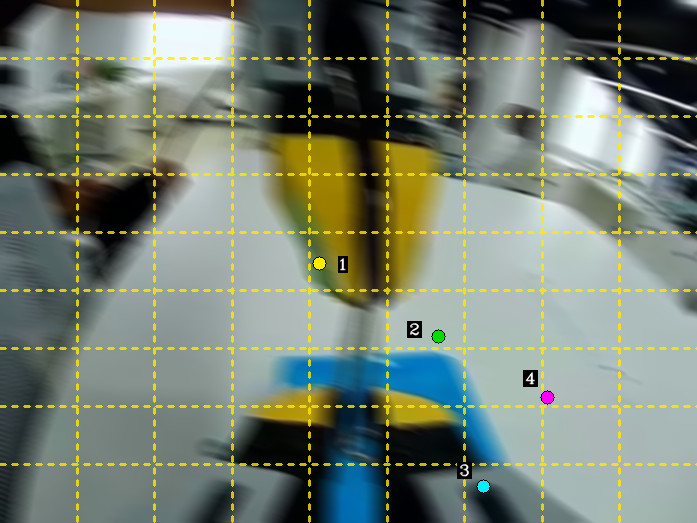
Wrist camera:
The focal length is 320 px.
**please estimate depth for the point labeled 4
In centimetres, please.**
~25.3 cm

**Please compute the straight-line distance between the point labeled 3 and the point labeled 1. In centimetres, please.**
~7.3 cm

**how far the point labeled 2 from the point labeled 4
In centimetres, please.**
~13.5 cm

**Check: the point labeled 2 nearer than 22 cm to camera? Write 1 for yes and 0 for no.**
0

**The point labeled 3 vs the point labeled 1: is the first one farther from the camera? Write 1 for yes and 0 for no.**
0

